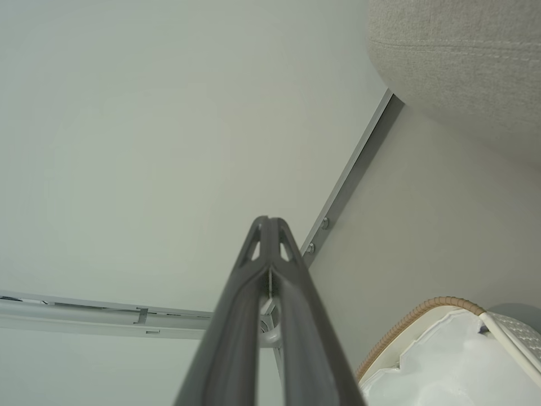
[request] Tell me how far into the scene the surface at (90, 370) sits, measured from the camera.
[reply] ~60.4 cm.
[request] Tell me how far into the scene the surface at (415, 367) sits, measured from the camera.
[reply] ~41.4 cm.
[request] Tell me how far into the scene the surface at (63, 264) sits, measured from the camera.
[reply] ~68.2 cm.
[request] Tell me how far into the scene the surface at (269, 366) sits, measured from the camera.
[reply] ~78.5 cm.
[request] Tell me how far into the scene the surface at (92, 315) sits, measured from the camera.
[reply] ~72.4 cm.
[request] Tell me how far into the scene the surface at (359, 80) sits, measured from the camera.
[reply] ~60.9 cm.
